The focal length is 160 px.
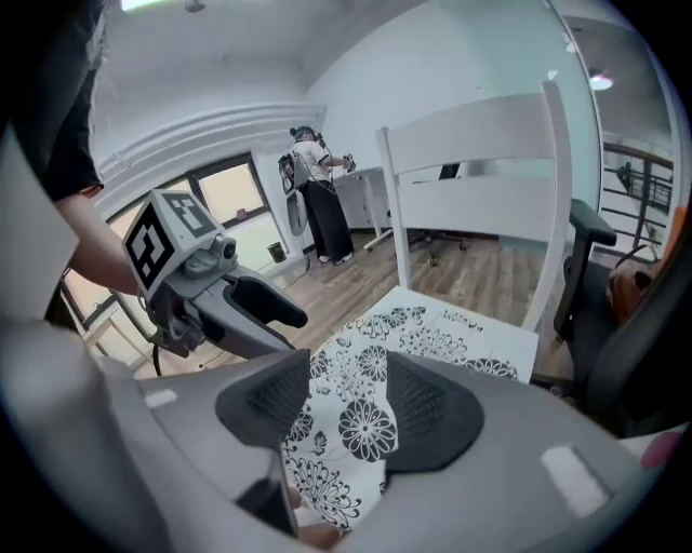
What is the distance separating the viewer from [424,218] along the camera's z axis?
343 mm

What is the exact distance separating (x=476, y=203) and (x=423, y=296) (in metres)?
0.275

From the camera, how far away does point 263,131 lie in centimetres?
175.4

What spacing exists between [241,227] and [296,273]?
3.870 ft

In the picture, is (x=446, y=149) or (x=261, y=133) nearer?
(x=446, y=149)

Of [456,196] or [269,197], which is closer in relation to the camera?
[456,196]

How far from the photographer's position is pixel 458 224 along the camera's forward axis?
0.285 meters

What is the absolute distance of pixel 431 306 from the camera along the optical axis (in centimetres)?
37.4

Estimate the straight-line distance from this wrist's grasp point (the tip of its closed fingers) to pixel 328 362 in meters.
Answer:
0.271

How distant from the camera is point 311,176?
1411mm

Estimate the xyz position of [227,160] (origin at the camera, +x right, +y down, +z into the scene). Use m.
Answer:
(-1.773, -1.634, 1.759)

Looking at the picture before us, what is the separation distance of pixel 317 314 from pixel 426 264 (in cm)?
103.6

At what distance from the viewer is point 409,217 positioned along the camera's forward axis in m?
0.374

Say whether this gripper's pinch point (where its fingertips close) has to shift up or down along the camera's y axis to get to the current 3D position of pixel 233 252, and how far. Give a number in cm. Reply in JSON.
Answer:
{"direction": "up", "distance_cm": 7.6}

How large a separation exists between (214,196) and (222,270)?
264.1 cm

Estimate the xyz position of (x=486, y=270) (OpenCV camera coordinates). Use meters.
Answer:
(1.069, -0.014, 1.055)

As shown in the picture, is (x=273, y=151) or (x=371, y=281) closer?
(x=371, y=281)

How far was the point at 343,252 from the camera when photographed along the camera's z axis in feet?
6.097

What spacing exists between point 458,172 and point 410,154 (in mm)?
1533

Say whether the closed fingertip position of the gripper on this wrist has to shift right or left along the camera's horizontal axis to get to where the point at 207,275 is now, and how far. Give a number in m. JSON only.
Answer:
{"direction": "left", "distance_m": 0.127}

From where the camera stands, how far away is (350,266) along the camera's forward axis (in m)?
1.772

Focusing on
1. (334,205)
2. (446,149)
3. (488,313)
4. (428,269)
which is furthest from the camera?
(334,205)

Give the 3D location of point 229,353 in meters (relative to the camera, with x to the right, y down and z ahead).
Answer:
(-0.953, 0.650, 1.046)

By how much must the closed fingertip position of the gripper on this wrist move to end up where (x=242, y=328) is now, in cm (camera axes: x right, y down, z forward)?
(-8.2, -0.6, 1.1)

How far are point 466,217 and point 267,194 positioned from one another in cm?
262.2

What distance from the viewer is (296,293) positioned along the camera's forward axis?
1.611 metres

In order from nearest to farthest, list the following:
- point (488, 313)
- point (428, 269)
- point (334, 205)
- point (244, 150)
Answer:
point (488, 313) < point (428, 269) < point (334, 205) < point (244, 150)
